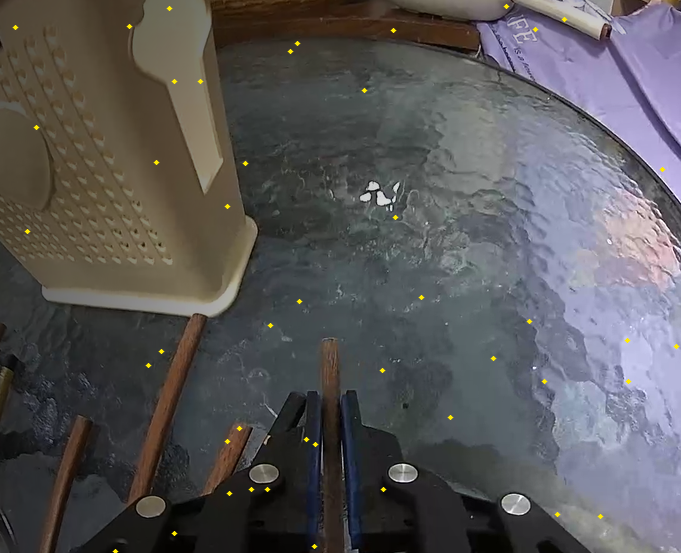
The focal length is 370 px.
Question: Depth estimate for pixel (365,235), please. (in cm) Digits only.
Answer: 18.7

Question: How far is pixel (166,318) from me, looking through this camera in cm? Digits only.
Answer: 15.9

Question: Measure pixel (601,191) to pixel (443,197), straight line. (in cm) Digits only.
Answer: 13.6

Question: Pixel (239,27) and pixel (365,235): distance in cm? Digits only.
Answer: 60.4

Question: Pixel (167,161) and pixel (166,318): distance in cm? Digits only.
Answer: 8.6

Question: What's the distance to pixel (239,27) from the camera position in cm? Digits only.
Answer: 54.7

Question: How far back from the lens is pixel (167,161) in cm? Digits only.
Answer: 10.1

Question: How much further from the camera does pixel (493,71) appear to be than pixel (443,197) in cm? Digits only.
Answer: 15.2

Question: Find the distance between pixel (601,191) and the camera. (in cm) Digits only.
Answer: 21.8

